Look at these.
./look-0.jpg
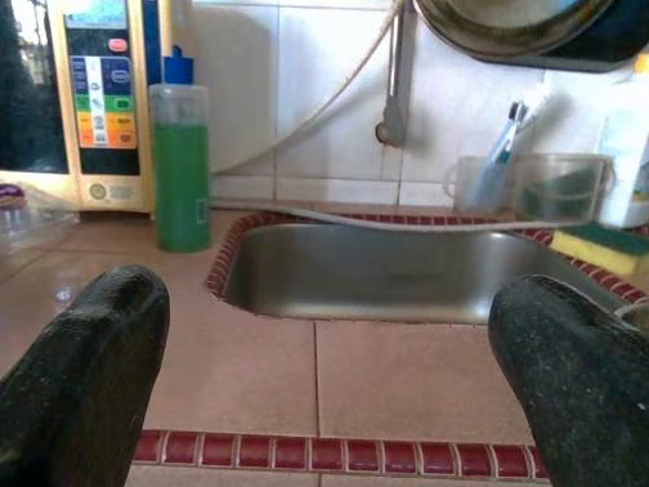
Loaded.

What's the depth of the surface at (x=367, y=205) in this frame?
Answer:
Approx. 77.2 cm.
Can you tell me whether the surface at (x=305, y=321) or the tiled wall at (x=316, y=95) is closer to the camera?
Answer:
The surface at (x=305, y=321).
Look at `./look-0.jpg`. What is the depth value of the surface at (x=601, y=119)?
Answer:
Approx. 75.8 cm.
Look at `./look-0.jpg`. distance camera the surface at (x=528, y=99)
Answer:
Approx. 68.5 cm.
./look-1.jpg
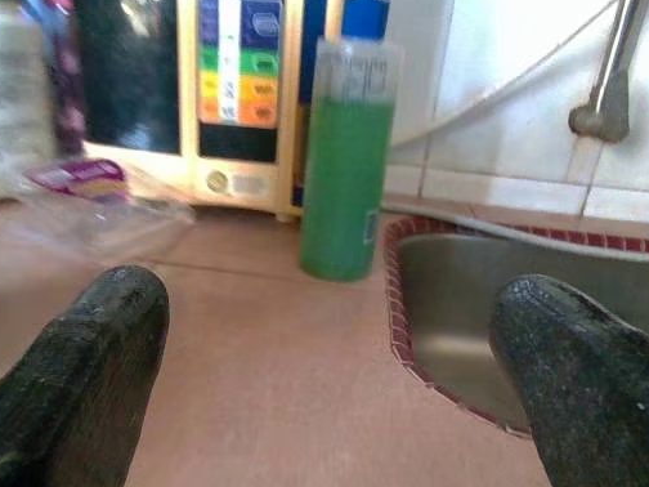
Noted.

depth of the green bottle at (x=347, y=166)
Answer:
Approx. 35.6 cm.
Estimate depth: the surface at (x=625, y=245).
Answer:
Approx. 54.3 cm.
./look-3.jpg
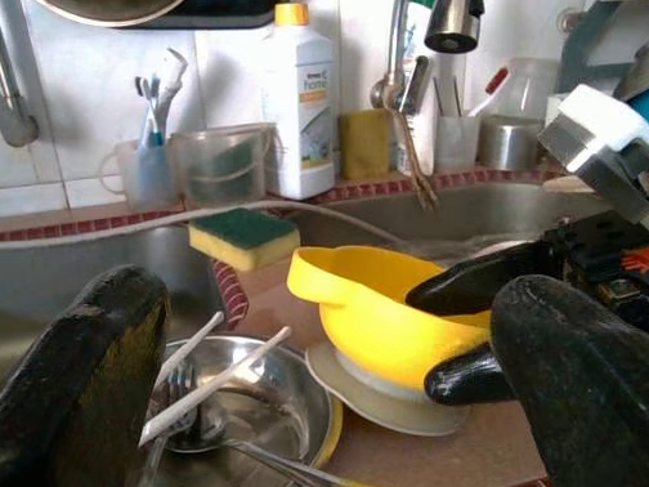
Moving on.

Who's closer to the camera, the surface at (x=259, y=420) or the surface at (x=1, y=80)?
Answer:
The surface at (x=259, y=420).
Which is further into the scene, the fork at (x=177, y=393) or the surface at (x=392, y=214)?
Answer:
The surface at (x=392, y=214).
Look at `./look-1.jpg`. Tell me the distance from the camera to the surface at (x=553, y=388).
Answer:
Approx. 8.3 cm.
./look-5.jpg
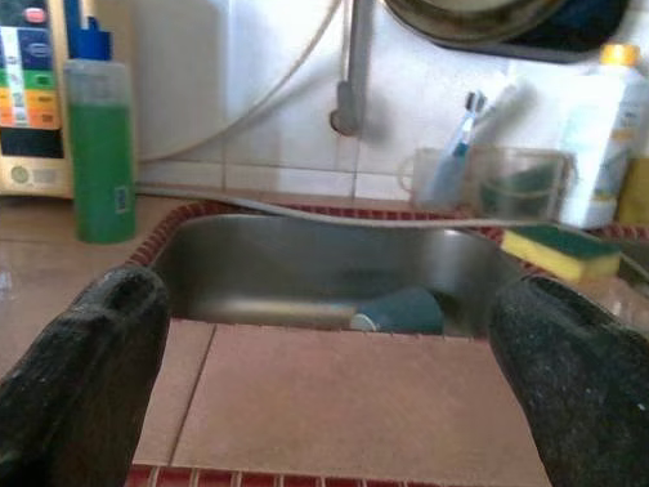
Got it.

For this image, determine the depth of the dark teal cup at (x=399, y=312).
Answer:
Approx. 60.1 cm.
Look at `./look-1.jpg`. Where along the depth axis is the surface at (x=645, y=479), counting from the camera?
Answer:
Approx. 6.4 cm.
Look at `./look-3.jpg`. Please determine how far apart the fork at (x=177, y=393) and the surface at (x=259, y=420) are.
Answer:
Approx. 4.8 cm.
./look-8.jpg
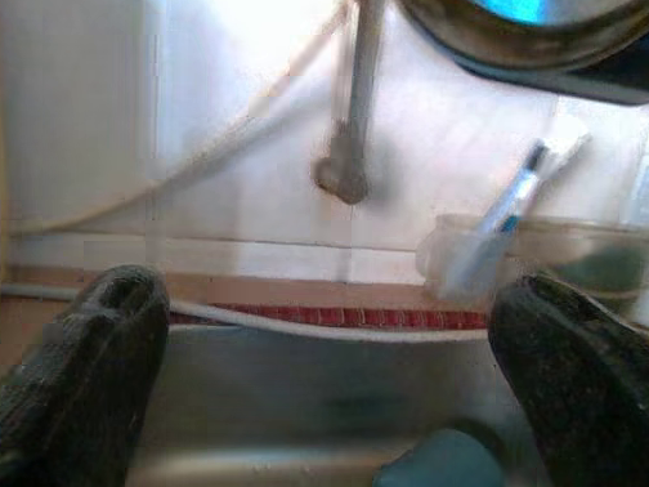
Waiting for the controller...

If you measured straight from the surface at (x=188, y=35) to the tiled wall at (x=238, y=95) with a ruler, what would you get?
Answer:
Approx. 6.1 cm.
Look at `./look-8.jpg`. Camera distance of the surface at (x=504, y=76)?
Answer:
Approx. 47.2 cm.
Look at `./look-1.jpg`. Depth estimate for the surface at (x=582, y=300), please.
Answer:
Approx. 8.9 cm.
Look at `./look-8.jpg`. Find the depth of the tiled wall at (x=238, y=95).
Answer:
Approx. 44.1 cm.
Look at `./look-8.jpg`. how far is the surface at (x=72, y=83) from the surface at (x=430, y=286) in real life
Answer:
Approx. 35.7 cm.
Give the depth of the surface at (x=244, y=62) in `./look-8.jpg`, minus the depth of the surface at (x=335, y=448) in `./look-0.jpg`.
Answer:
16.3 cm.
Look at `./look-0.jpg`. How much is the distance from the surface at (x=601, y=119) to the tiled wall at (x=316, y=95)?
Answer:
Approx. 40.3 cm.
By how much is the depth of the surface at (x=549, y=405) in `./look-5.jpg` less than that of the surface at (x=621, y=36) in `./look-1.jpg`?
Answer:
43.3 cm.
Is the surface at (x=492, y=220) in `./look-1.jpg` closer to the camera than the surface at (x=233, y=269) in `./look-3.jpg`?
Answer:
No.
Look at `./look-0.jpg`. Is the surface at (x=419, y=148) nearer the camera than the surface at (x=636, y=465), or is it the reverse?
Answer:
The surface at (x=636, y=465).
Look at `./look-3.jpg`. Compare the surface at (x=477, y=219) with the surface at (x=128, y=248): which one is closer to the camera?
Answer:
The surface at (x=128, y=248).
